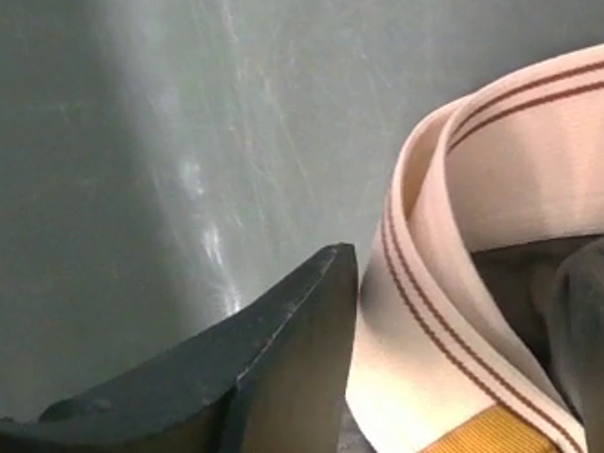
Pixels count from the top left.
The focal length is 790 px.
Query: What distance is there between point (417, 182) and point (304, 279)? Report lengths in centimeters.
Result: Somewhere around 2.7 centimeters.
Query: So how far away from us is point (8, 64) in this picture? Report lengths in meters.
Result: About 0.181 meters from the camera.
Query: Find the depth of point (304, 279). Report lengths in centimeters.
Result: It's about 12.4 centimeters away.
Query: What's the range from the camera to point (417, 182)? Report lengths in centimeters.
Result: About 13.6 centimeters from the camera.
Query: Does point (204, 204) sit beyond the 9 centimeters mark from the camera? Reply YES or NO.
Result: YES
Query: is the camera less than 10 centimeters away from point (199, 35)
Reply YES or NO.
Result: NO
